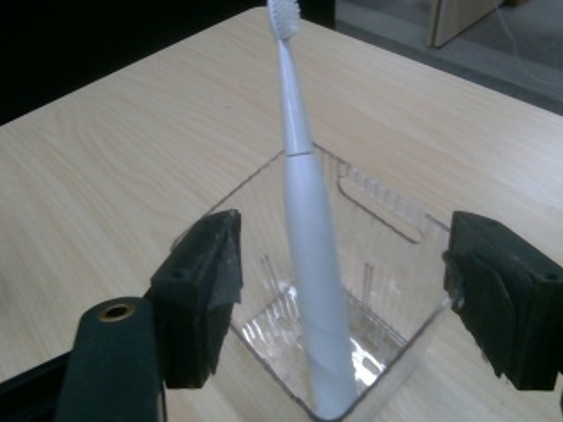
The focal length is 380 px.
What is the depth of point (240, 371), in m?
0.244
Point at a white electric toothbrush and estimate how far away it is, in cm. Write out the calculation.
Position in the image: (310, 264)
Endpoints: (286, 211), (329, 204)
Size in the image = sqrt((329 - 286)^2 + (211 - 204)^2) = 44 px
Physical size: about 2.2 cm
Distance = focal length * physical size / size in the image = 380 * 2.2 / 44 = 19.0 cm
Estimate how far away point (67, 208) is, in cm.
34.8
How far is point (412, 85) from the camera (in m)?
0.424
